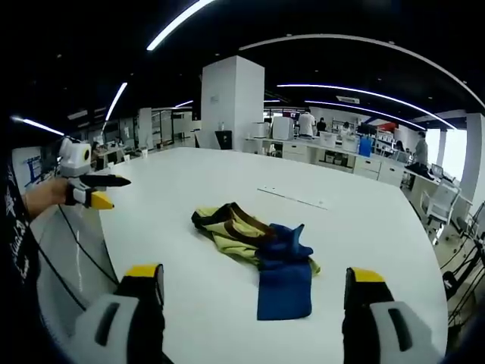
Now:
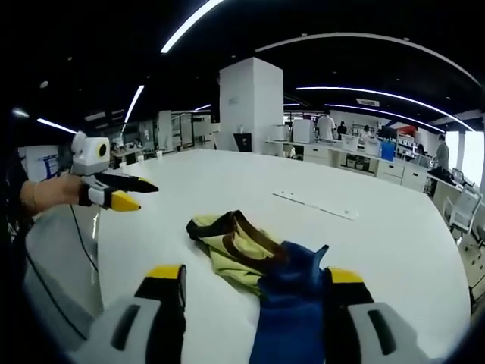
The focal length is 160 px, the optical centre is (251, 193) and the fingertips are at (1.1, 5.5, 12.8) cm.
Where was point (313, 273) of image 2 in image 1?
[294, 244]
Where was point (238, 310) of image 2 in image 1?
[242, 276]
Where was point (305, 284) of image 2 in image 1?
[289, 253]
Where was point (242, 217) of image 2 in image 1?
[237, 207]
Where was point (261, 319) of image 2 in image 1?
[261, 281]
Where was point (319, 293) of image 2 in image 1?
[300, 259]
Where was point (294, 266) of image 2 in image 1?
[280, 240]
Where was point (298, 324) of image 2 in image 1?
[288, 282]
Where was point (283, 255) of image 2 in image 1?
[271, 233]
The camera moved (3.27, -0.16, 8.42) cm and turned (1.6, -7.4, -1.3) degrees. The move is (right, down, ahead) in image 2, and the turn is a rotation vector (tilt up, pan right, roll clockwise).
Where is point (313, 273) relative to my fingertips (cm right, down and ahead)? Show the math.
In image 1: (294, 244)
Lens distortion: too large to triangulate
Depth ≈ 18.4 cm
Right of the camera ≈ 8.3 cm
Down from the camera ≈ 10.7 cm
Offset = (right, down, depth) - fingertips = (8.3, 10.7, 18.4) - (1.1, 5.5, 12.8) = (7.2, 5.2, 5.6) cm
Between the fingers? no
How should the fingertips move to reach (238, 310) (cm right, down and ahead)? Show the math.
In image 1: (242, 276)
Lens distortion: too large to triangulate
Depth ≈ 18.1 cm
Right of the camera ≈ -1.8 cm
Down from the camera ≈ 16.4 cm
Offset = (right, down, depth) - fingertips = (-1.8, 16.4, 18.1) - (1.1, 5.5, 12.8) = (-2.9, 10.9, 5.3) cm
Between the fingers? no
